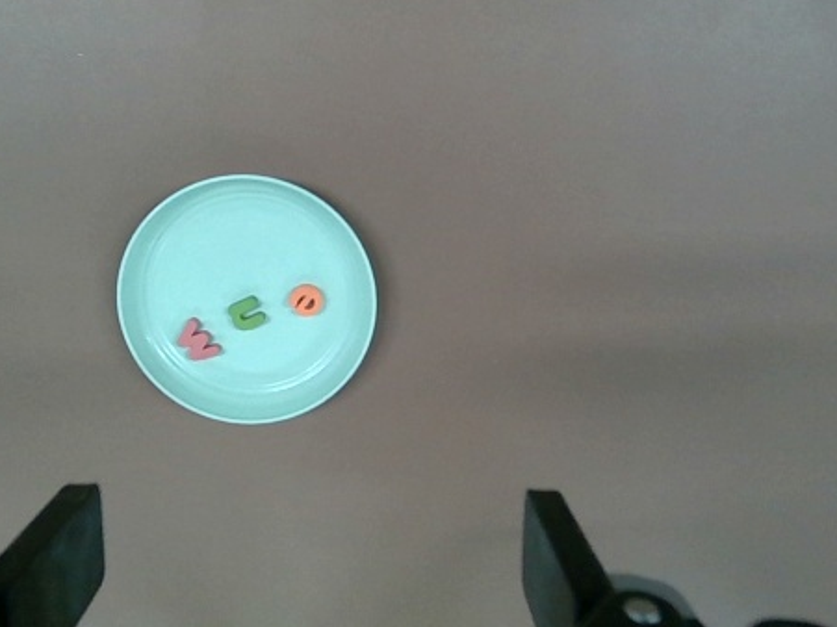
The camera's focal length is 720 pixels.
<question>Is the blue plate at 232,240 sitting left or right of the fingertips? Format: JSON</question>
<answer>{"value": "left"}</answer>
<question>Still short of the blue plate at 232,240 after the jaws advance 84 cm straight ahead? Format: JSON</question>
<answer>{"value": false}</answer>
